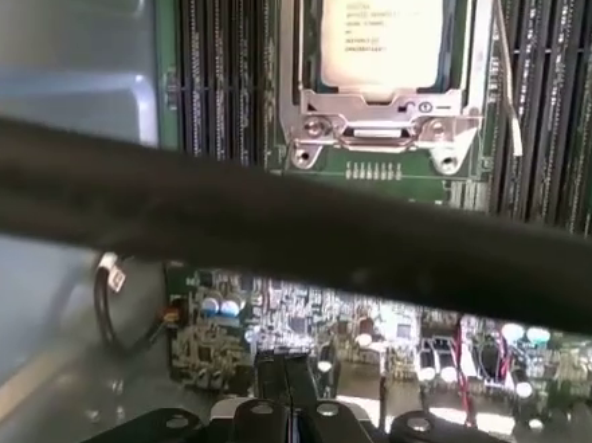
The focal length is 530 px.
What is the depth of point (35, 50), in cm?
14.9
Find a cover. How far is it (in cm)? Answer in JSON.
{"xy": [298, 31], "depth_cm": 20.2}
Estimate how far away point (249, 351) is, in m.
0.243
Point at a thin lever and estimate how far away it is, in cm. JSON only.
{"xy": [500, 31], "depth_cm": 18.7}
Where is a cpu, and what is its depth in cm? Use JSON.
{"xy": [389, 23], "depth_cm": 19.1}
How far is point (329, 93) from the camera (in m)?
0.203
